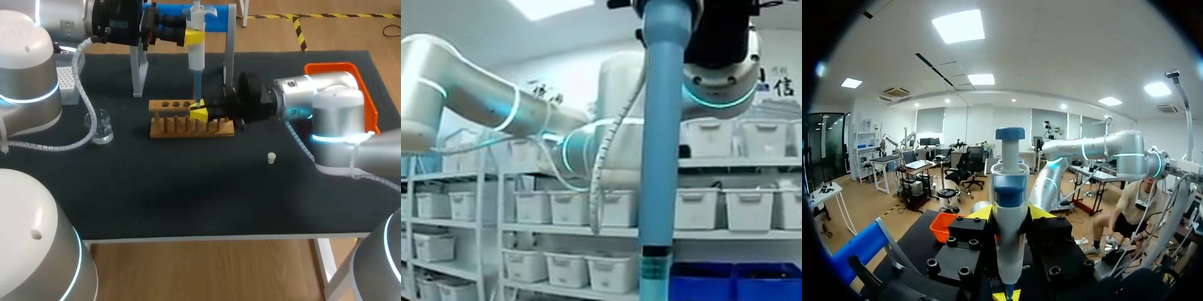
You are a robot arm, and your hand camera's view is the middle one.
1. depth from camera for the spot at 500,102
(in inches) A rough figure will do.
23 inches
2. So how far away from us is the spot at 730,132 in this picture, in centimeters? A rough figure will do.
171 centimeters
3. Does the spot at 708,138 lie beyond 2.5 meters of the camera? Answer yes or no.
no
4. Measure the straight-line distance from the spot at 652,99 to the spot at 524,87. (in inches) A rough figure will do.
127 inches
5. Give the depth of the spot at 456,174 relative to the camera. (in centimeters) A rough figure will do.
256 centimeters
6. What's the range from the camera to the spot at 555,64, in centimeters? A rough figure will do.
304 centimeters
